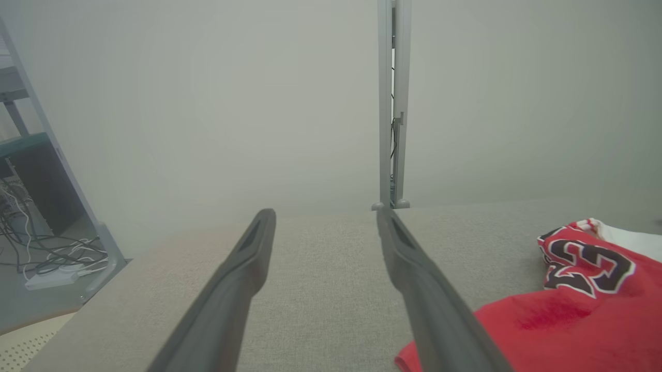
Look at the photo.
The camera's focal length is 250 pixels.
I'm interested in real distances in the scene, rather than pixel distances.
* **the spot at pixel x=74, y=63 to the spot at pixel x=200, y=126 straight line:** 359 millimetres
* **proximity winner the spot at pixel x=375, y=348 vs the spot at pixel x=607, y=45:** The spot at pixel x=375, y=348
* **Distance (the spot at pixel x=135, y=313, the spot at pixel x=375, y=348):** 295 millimetres
